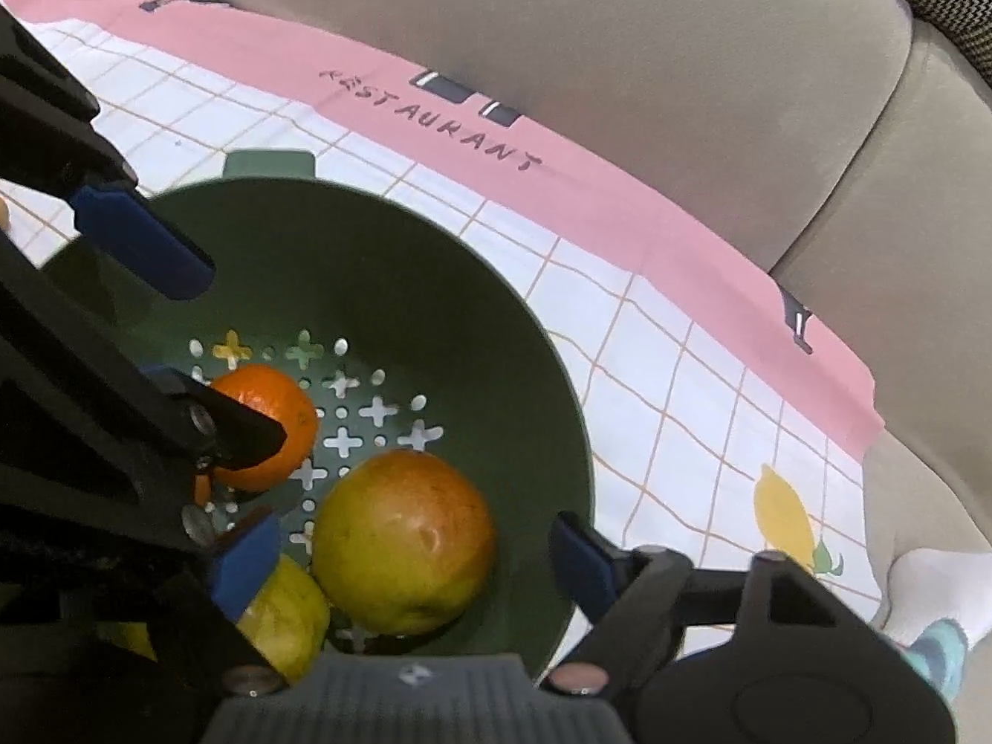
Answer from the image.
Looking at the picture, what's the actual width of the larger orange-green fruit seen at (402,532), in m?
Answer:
I'd estimate 0.058m.
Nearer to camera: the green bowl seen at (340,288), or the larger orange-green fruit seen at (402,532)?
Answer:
Looks like the larger orange-green fruit.
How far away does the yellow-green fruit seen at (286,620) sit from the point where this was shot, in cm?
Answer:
I'd say 15.0cm.
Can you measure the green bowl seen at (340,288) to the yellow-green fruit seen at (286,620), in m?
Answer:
About 0.126m, straight-line.
